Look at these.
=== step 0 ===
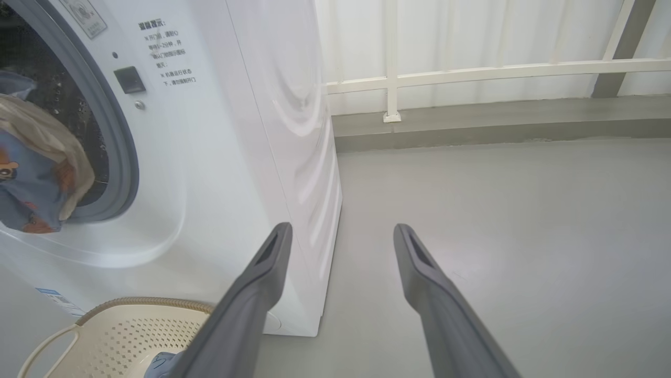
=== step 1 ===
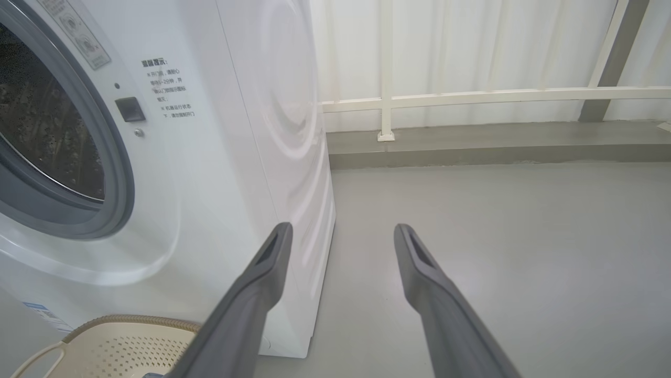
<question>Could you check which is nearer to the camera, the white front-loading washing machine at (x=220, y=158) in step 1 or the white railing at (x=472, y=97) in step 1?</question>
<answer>Of the white front-loading washing machine at (x=220, y=158) in step 1 and the white railing at (x=472, y=97) in step 1, the camera is closer to the white front-loading washing machine.</answer>
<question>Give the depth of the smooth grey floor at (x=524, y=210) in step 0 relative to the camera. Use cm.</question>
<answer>The smooth grey floor at (x=524, y=210) in step 0 appears at a camera distance of 64 centimeters.</answer>
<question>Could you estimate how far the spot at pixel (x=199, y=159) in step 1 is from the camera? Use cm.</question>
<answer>The estimated depth of the spot at pixel (x=199, y=159) in step 1 from the camera is 23 centimeters.</answer>
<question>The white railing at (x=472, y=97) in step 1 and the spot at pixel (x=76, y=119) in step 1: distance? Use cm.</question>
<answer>A straight line from the white railing at (x=472, y=97) in step 1 to the spot at pixel (x=76, y=119) in step 1 would be 110 centimeters long.</answer>
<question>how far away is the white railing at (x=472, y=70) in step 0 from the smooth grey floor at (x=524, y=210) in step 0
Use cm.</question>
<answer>From the smooth grey floor at (x=524, y=210) in step 0 to the white railing at (x=472, y=70) in step 0 it is 53 centimeters.</answer>
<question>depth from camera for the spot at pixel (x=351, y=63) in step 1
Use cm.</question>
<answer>The range from the camera to the spot at pixel (x=351, y=63) in step 1 is 96 centimeters.</answer>
